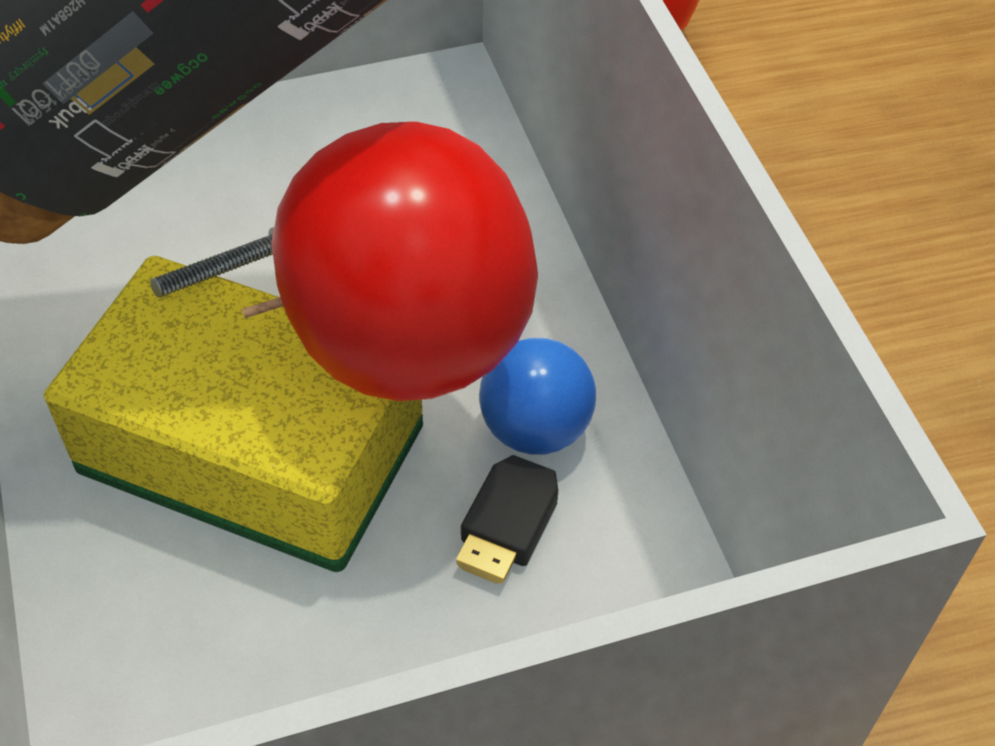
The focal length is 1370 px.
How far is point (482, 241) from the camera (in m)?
0.317
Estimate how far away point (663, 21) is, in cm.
33.7
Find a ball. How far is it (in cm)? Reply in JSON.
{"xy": [538, 397], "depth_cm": 37.5}
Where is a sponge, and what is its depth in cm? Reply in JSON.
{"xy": [228, 419], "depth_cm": 35.8}
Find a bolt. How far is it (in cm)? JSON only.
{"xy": [212, 266], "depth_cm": 38.4}
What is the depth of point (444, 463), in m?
0.397
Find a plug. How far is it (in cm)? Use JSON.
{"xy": [507, 518], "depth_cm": 37.6}
